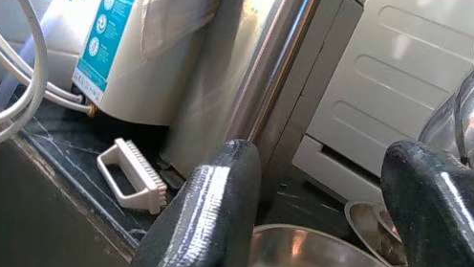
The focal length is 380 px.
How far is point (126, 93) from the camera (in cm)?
36.3
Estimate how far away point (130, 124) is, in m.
0.404
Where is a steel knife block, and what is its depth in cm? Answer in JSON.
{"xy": [274, 55], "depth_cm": 33.4}
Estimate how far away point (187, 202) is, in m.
0.066
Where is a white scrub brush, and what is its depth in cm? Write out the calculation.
Location: (136, 174)
Endpoints: (114, 194), (150, 165)
Size in the image = √((150 - 114)² + (194 - 165)²) = 46 px
Real size ≈ 3.8 cm
Distance from the camera = focal length × real size / size in the image = 380 × 3.8 / 46 = 31.4 cm
